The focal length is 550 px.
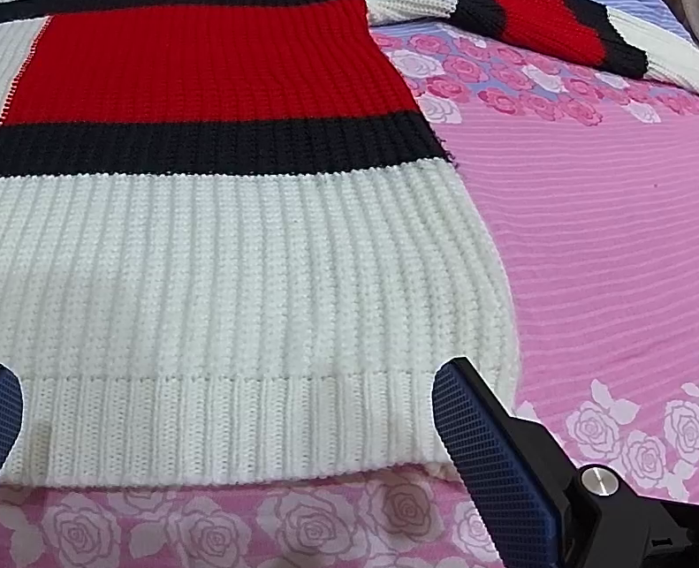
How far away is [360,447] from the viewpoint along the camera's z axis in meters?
0.157

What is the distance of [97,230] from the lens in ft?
0.627

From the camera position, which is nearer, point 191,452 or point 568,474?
point 568,474

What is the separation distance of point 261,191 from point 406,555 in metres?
0.150

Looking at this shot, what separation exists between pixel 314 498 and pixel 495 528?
0.219 feet

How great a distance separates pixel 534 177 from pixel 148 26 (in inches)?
9.96

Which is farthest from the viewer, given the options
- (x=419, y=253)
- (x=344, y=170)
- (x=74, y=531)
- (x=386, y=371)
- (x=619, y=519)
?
(x=344, y=170)

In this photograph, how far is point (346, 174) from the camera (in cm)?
23.8

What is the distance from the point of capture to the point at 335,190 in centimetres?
22.9

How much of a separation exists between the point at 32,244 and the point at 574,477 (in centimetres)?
19.0

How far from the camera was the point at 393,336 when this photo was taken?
0.183 m

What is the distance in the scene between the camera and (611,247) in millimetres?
247

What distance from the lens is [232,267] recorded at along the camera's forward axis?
193 millimetres

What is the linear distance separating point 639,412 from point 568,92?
26.0 centimetres

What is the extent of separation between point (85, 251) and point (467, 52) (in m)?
0.302

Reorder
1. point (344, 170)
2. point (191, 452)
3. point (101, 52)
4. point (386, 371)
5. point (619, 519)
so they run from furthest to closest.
point (101, 52), point (344, 170), point (386, 371), point (191, 452), point (619, 519)

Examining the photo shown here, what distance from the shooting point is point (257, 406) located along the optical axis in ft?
0.526

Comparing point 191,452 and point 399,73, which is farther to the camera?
point 399,73

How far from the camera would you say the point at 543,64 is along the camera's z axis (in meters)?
0.390

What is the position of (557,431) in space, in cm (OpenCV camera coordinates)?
(7.3, 5.1, 17.5)

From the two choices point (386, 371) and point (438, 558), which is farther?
point (386, 371)

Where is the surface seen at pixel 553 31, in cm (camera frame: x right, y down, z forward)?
(18.4, -20.4, 40.9)

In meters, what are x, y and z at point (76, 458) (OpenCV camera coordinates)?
(-0.075, 0.052, 0.137)
